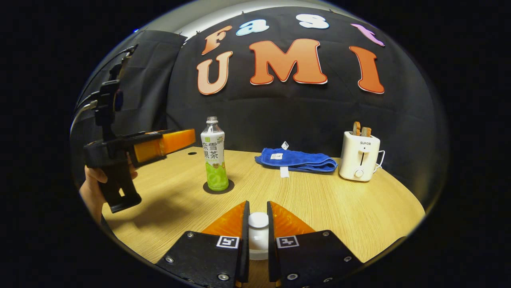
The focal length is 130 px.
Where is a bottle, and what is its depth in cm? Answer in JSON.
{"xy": [213, 160], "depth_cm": 29.6}
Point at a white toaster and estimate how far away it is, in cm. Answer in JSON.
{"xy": [359, 158], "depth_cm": 28.7}
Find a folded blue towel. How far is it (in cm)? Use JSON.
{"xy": [297, 160], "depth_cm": 47.4}
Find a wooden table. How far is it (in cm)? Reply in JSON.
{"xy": [339, 208], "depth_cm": 21.0}
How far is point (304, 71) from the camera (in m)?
0.454
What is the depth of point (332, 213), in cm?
20.0
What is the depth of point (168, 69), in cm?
71.5
